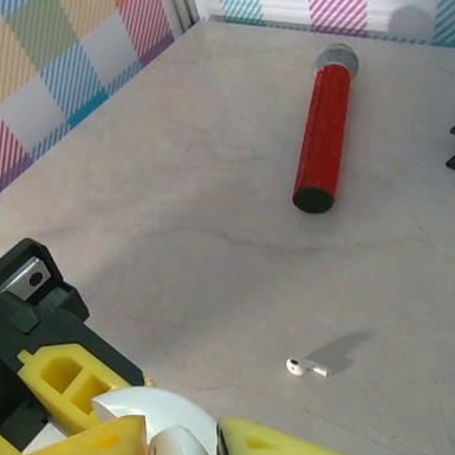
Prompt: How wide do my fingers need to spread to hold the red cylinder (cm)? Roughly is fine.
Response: Approximately 4 centimetres

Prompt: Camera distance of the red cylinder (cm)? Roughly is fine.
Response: Approximately 46 centimetres

